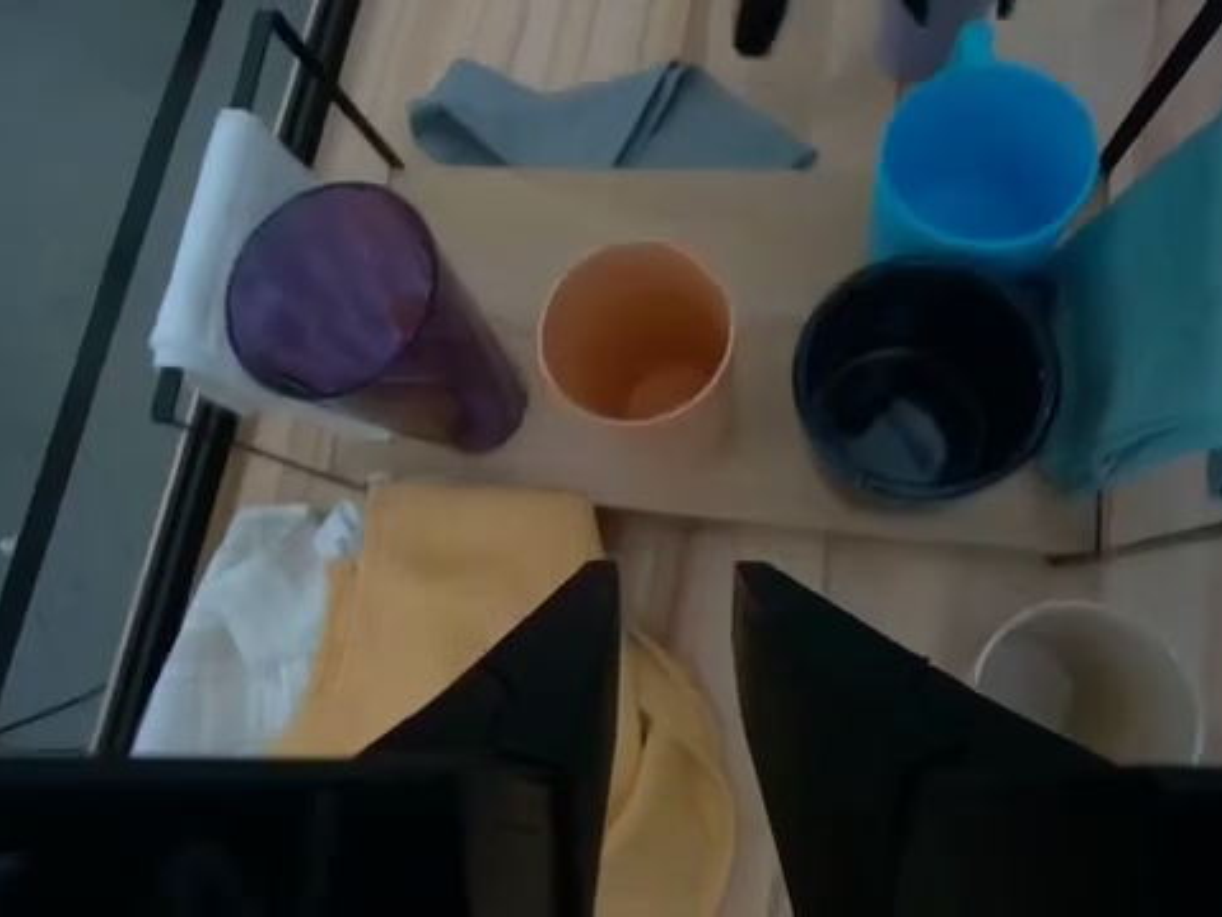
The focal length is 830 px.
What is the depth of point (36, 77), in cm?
180.3
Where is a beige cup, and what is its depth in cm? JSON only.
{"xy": [1080, 671], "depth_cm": 38.8}
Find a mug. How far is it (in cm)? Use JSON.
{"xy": [991, 156], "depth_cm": 38.5}
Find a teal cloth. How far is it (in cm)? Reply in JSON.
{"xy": [655, 118], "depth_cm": 51.6}
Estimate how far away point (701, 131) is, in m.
0.513
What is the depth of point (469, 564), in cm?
43.1
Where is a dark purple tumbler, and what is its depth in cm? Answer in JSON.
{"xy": [362, 340], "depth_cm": 37.4}
